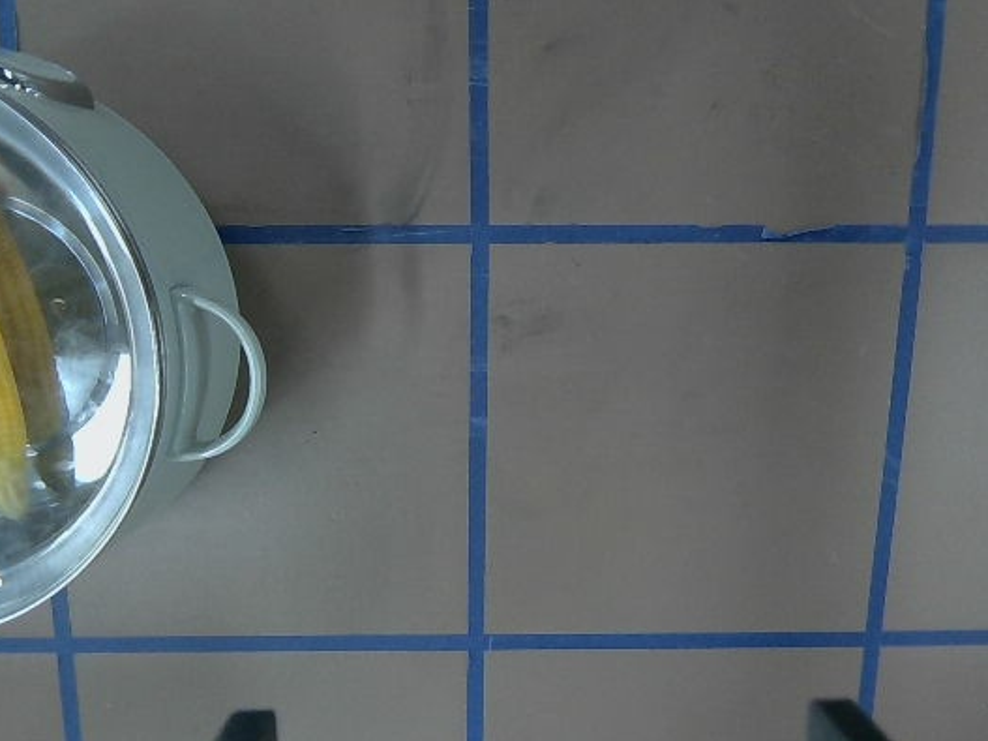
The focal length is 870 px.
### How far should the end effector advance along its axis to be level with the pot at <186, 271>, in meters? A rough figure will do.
0.23

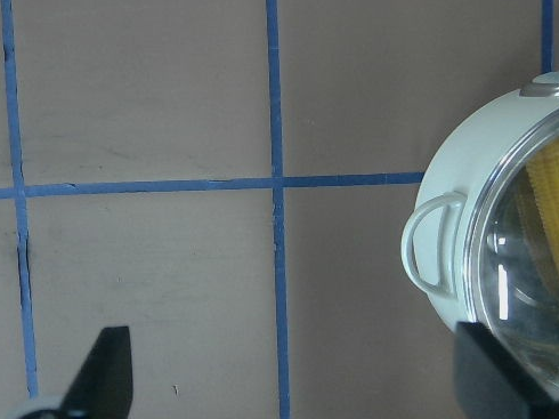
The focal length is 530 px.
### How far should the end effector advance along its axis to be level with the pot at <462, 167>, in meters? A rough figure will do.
0.22

